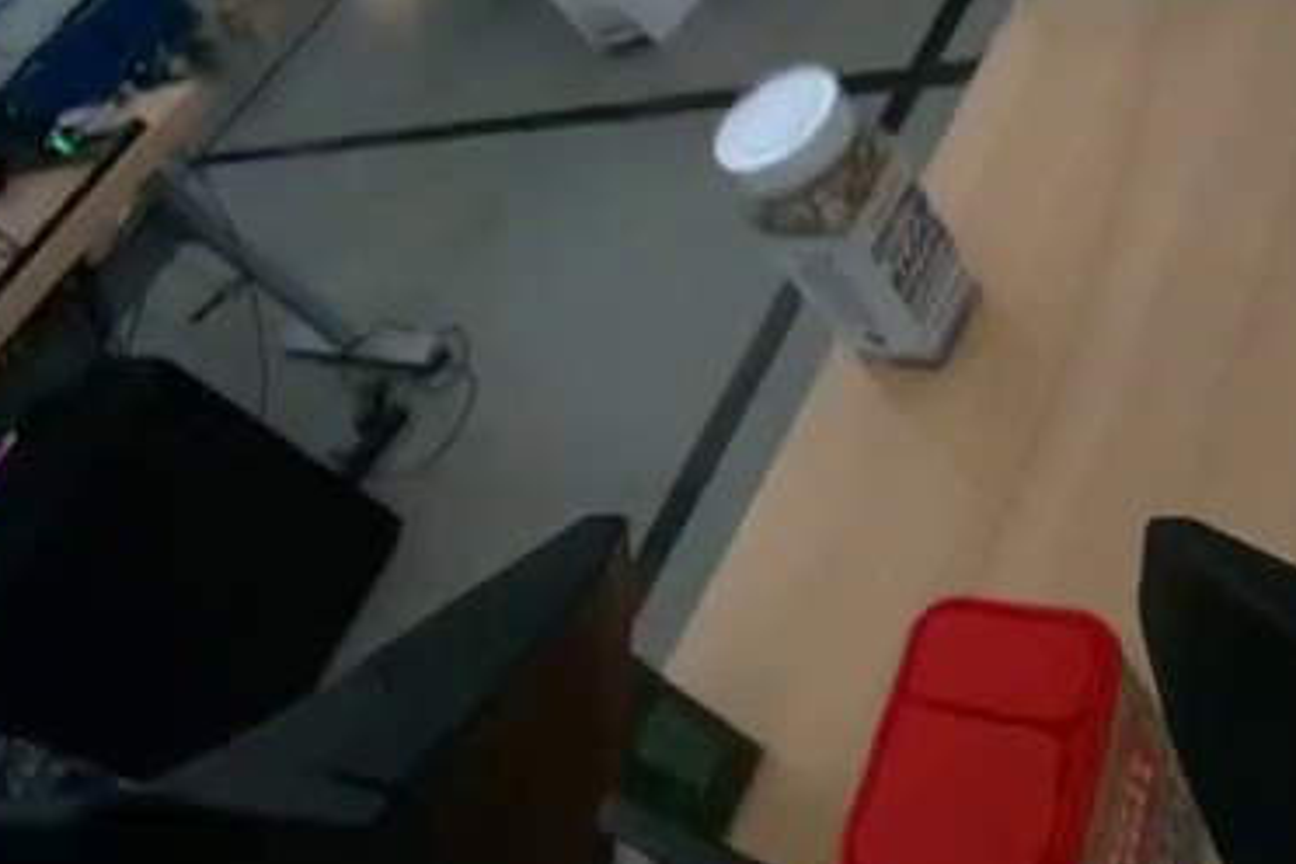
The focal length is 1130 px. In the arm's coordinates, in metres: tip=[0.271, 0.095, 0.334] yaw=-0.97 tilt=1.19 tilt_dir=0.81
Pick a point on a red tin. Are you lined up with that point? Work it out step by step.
Red tin: at (991, 771)
Spot straight below the gripper: below the picture
Error right in the picture ≈ -0.029 m
Error up in the picture ≈ 0.037 m
Picture right, in the arm's axes = (cos(yaw), sin(yaw)) = (cos(-0.97), sin(-0.97)) = (0.565, -0.825)
Picture up, in the arm's axes = (-sin(yaw), cos(yaw)) = (0.825, 0.565)
Move = error right · picture right + error up · picture up = -0.029 · (0.565, -0.825) + 0.037 · (0.825, 0.565) = (0.014, 0.045) m
New position = tip + move = (0.271, 0.095) + (0.014, 0.045) = (0.285, 0.140) m
Distance to move = √(0.014² + 0.045²) = 0.047 m
Lined up (within 0.02 m)? 0.047 ≥ 0.02, so no
